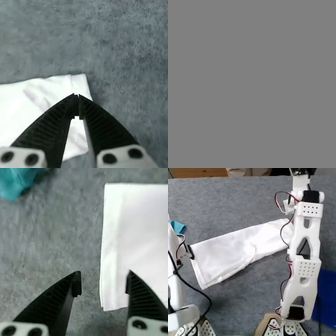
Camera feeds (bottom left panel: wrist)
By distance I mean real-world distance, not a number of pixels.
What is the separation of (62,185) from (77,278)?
0.092m

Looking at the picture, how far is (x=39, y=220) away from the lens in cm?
16.8

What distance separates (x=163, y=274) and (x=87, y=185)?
137 millimetres

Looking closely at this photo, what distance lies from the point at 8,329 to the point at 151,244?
15.8 centimetres

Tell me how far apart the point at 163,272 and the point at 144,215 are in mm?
76

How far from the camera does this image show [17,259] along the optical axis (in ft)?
0.613

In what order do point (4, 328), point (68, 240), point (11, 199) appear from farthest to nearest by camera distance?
point (68, 240) → point (11, 199) → point (4, 328)

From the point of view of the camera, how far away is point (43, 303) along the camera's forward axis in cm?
9.3

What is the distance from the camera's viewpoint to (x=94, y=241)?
177 mm

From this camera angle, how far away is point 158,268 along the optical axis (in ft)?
0.624

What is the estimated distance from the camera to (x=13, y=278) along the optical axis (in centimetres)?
19.8

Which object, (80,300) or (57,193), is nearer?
(57,193)

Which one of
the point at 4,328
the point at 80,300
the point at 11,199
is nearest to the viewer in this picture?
the point at 4,328

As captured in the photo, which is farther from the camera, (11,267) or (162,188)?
(11,267)

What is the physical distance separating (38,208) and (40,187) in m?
0.021

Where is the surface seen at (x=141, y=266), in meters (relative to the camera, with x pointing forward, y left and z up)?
(0.190, -0.068, -0.018)

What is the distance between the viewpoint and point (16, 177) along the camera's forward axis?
0.424 ft

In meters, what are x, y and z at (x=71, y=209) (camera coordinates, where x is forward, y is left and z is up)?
(0.163, 0.013, 0.044)

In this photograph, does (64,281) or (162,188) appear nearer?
(64,281)

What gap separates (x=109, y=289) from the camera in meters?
0.203

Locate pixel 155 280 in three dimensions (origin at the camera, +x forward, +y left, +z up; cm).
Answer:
(19.7, -8.9, -3.5)

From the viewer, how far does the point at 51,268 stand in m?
0.191

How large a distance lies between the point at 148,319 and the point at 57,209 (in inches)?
5.08
